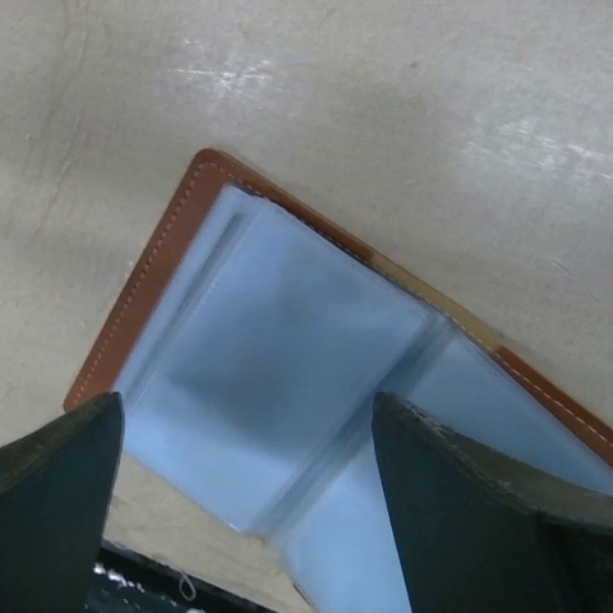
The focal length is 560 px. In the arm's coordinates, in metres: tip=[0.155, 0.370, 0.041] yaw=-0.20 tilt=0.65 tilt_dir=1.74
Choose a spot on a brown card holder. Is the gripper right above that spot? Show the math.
Brown card holder: pixel (216, 171)
Spot straight below the gripper: (260, 391)
Gap right in the image ≈ -0.015 m
Gap up in the image ≈ 0.063 m
Image right, in the arm's axes = (cos(yaw), sin(yaw)) = (cos(-0.20), sin(-0.20)) = (0.980, -0.199)
Image up, in the arm's axes = (-sin(yaw), cos(yaw)) = (0.199, 0.980)
Move = gap right × image right + gap up × image up = -0.015 × (0.980, -0.199) + 0.063 × (0.199, 0.980) = (-0.002, 0.065) m
New position = tip + move = (0.155, 0.370) + (-0.002, 0.065) = (0.153, 0.435) m
Distance to move = √((-0.002)² + 0.065²) = 0.065 m
Lined up (within 0.02 m)? 0.065 ≥ 0.02, so no
